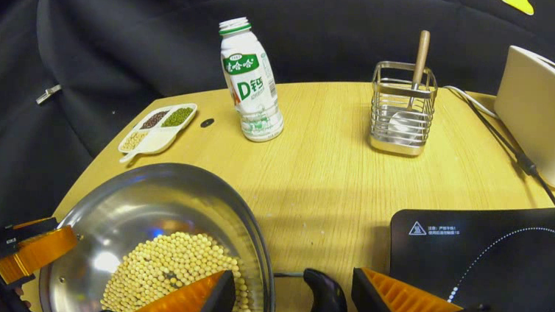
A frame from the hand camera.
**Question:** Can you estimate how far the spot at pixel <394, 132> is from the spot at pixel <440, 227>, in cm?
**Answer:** It's about 16.1 centimeters.

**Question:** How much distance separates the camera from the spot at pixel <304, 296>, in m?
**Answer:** Depth: 0.170 meters.

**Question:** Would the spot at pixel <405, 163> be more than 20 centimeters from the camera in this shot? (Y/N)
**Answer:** Y.

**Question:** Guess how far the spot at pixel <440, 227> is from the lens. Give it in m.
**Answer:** Its depth is about 0.141 meters.

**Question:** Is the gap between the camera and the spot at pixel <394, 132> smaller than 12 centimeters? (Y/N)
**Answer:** N.

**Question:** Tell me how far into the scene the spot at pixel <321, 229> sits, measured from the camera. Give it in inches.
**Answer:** That's 8.8 inches.

